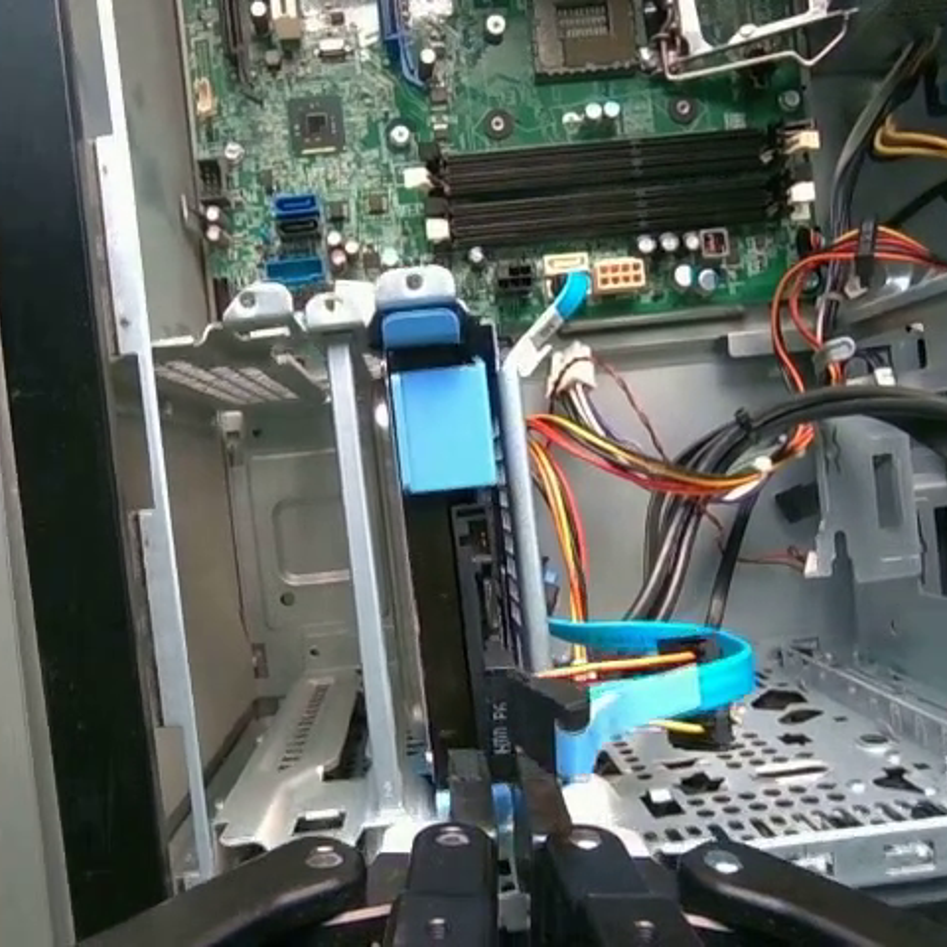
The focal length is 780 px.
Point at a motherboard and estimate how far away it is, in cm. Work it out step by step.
Pixel: (511, 143)
Endpoints: (198, 163), (792, 163)
Size in the image = 792 - 198 = 594 px
Physical size ≈ 23.0 cm
Depth = focal length × physical size / size in the image = 780 × 23.0 / 594 = 30.2 cm
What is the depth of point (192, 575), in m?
0.256
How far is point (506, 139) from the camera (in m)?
0.311
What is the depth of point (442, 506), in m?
0.175
